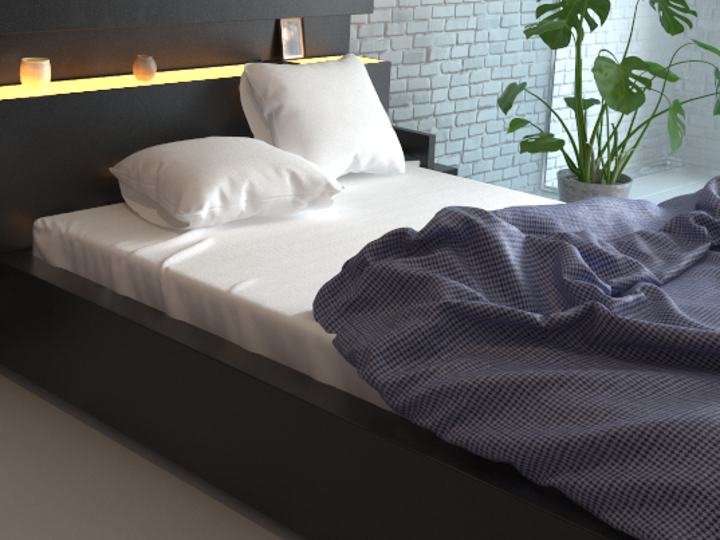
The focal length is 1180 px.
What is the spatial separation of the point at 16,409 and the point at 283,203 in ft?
2.98

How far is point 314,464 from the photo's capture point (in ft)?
8.20

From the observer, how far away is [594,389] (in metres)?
2.22

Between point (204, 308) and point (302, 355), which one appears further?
point (204, 308)

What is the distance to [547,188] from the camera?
229 inches

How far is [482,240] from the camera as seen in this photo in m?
2.60

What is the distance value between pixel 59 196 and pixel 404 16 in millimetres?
1917

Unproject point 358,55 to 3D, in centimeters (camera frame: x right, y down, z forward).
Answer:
(0, -84, 461)

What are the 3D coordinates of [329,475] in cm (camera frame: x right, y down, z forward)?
(-6, 41, 247)

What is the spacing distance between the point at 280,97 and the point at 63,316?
1.06 metres

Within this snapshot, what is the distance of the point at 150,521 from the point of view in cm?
265

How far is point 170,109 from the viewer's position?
11.8 feet

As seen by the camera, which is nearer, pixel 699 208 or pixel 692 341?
pixel 692 341

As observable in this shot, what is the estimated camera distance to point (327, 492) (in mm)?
2488

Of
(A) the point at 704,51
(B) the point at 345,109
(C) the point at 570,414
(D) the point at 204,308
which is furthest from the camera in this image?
(A) the point at 704,51

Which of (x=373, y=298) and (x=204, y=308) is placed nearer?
(x=373, y=298)

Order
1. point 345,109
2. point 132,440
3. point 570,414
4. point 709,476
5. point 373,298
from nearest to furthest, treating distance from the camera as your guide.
point 709,476
point 570,414
point 373,298
point 132,440
point 345,109

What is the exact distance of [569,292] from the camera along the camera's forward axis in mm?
2586

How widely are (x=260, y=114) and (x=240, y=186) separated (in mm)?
618

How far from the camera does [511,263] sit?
8.52ft

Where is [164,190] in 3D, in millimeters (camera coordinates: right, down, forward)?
(-542, -218, 3259)

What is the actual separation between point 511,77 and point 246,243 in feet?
8.55

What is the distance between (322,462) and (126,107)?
4.78 feet
